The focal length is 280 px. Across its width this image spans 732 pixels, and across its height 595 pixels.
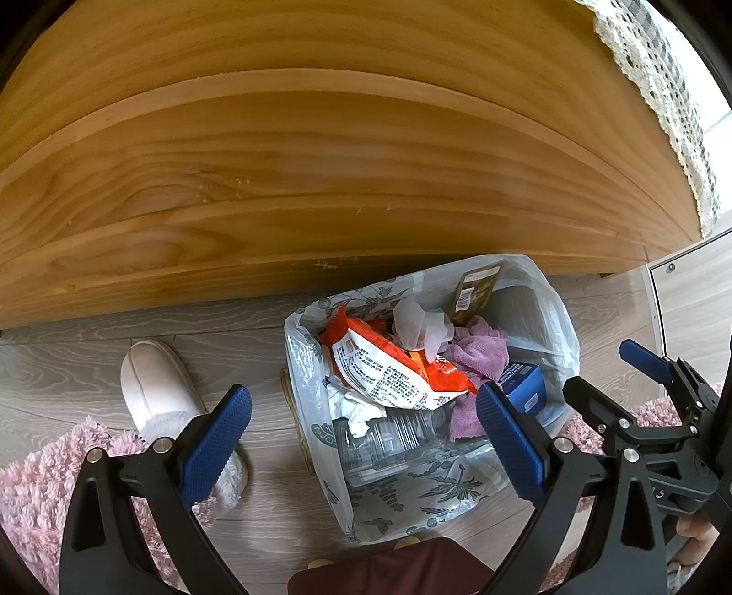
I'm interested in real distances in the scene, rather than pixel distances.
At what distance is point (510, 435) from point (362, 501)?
21.9 centimetres

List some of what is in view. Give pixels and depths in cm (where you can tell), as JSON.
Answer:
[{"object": "blue box", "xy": [526, 389], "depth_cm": 25.0}, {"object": "orange snack packet", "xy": [389, 371], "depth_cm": 22.2}, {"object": "clear plastic bottle", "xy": [394, 435]}, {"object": "brown packet", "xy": [476, 289], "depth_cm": 27.4}, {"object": "pink shaggy rug", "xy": [37, 494]}, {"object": "purple cloth", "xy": [481, 353], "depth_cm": 25.6}]

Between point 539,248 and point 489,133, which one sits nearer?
point 489,133

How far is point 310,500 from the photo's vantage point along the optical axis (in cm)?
33.1

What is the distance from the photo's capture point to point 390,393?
8.88 inches

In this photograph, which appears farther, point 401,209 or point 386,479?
point 386,479

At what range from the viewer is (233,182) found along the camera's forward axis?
0.114m

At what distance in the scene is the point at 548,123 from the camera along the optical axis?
3.52 inches

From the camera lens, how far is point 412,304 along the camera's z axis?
237 mm

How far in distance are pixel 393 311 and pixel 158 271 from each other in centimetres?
20.5

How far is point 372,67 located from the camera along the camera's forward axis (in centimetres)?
6.7

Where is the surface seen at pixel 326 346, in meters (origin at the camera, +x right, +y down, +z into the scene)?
(-0.030, 0.033, 0.235)

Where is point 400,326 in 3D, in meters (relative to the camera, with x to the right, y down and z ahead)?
(0.032, 0.016, 0.239)

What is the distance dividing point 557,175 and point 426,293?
14.7 cm

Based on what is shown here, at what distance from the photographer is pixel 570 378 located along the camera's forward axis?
0.438 ft

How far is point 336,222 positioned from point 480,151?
0.320 feet

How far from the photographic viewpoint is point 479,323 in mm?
287
